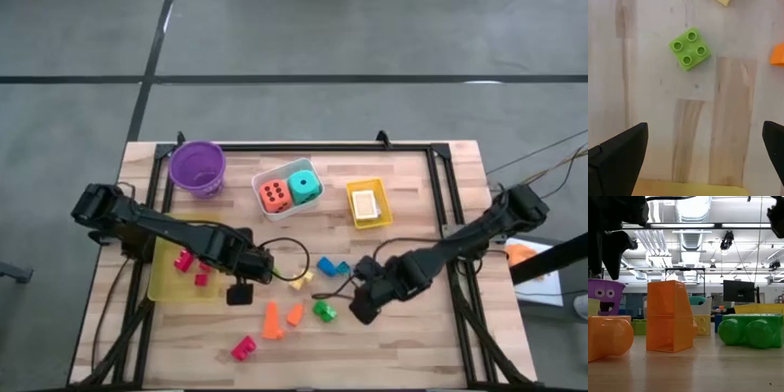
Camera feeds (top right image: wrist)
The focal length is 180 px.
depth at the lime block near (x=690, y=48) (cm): 17
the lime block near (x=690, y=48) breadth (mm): 31
